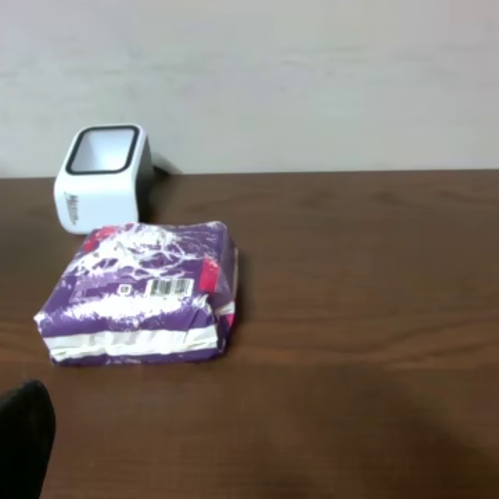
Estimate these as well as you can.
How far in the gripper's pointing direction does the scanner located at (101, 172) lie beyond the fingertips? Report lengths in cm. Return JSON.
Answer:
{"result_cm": 39.3}
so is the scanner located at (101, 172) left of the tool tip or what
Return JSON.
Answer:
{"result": true}
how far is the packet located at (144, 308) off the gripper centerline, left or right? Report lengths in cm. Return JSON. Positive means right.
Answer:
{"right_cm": -8.3}
